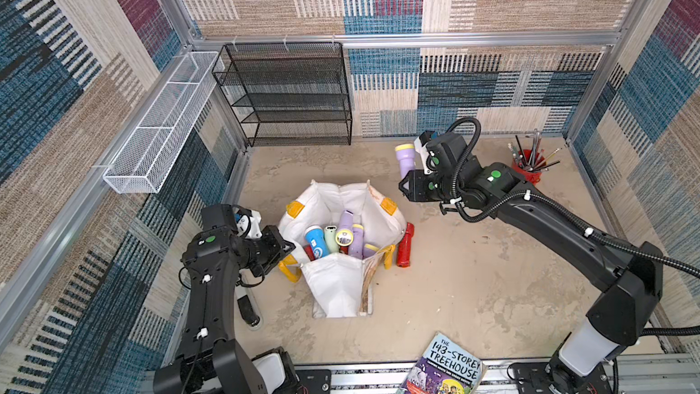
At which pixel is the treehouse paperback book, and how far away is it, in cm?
(437, 390), 72.4 cm
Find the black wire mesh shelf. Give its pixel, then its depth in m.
(278, 99), 1.132 m
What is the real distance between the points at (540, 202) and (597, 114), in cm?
78.3
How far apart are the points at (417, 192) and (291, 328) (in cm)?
47.6
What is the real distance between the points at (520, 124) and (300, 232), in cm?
85.4
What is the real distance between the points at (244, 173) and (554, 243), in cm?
101.1
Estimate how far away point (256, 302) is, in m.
0.87
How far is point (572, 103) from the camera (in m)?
1.18
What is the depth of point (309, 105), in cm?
115.7
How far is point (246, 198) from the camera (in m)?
1.09
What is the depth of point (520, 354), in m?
0.80
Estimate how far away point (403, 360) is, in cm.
80.3
